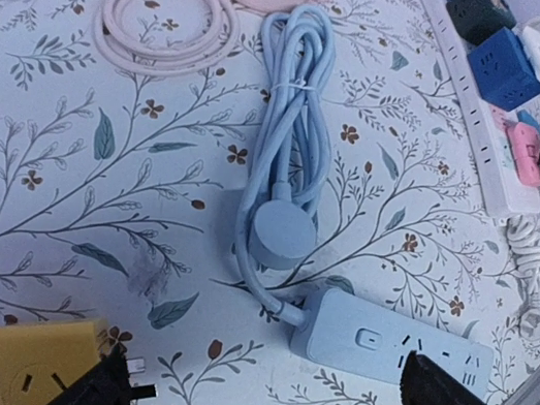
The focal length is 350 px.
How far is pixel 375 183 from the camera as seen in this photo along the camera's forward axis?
25.8 cm

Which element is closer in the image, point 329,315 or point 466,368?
point 329,315

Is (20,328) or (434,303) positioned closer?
(20,328)

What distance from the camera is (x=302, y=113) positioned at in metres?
0.226

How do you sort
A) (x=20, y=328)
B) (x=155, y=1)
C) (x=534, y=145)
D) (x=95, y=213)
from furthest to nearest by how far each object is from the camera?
1. (x=534, y=145)
2. (x=155, y=1)
3. (x=95, y=213)
4. (x=20, y=328)

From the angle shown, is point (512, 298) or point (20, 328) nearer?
point (20, 328)

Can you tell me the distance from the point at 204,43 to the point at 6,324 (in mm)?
217

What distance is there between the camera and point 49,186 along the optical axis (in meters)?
0.175

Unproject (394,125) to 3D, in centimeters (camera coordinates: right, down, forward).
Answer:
(10.7, -6.6, 28.4)

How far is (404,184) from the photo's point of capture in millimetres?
269

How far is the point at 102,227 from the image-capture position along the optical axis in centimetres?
18.1

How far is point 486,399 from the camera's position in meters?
0.247

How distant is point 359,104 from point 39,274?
259 millimetres

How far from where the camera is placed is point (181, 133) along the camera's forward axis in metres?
0.213

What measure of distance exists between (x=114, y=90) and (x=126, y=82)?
0.41 inches

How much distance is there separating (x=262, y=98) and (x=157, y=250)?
0.419 ft

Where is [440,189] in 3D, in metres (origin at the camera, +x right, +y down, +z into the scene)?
(0.150, -0.011, 0.285)

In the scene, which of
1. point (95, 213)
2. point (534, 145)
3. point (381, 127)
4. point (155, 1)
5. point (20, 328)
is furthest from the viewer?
point (534, 145)

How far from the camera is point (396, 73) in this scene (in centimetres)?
30.7

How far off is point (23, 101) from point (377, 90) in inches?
10.86

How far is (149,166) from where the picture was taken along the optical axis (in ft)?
0.656

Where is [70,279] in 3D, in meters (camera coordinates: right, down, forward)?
(-0.108, 0.042, 0.167)

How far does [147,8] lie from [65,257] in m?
0.189
